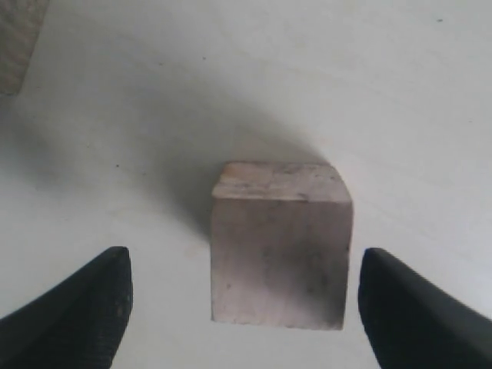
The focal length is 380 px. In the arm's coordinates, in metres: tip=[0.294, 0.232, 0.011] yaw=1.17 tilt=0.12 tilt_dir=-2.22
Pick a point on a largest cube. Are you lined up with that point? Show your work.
Largest cube: pixel (282, 215)
Going straight down, the gripper lands at: (243, 270)
Error right in the image ≈ 0.011 m
Error up in the image ≈ 0.024 m
Image right, in the arm's axes = (cos(yaw), sin(yaw)) = (cos(1.17), sin(1.17)) = (0.390, 0.921)
Image up, in the arm's axes = (-sin(yaw), cos(yaw)) = (-0.921, 0.390)
Move = error right × image right + error up × image up = 0.011 × (0.390, 0.921) + 0.024 × (-0.921, 0.390) = (-0.018, 0.019) m
Goal = tip + move = (0.294, 0.232) + (-0.018, 0.019) = (0.276, 0.251) m
Distance to move = √((-0.018)² + 0.019²) = 0.026 m
Lined up (within 0.02 m)? 0.026 ≥ 0.02, so no
